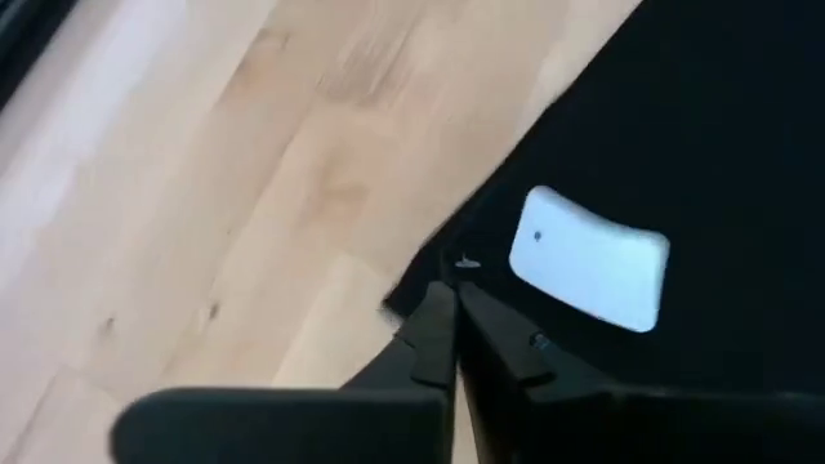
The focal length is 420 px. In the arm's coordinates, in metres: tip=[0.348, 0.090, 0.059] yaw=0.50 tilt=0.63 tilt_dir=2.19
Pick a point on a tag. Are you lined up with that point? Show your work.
Tag: pixel (591, 258)
Going straight down, the gripper lands at: (455, 326)
Offset right in the image ≈ 0.058 m
Offset up in the image ≈ 0.027 m
Image right, in the arm's axes = (cos(yaw), sin(yaw)) = (cos(0.50), sin(0.50)) = (0.878, 0.479)
Image up, in the arm's axes = (-sin(yaw), cos(yaw)) = (-0.479, 0.878)
Move = offset right × image right + offset up × image up = 0.058 × (0.878, 0.479) + 0.027 × (-0.479, 0.878) = (0.038, 0.051) m
Goal = tip + move = (0.348, 0.090) + (0.038, 0.051) = (0.386, 0.141) m
Length of the move = √(0.038² + 0.051²) = 0.064 m
Lined up (within 0.02 m)? 0.064 ≥ 0.02, so no
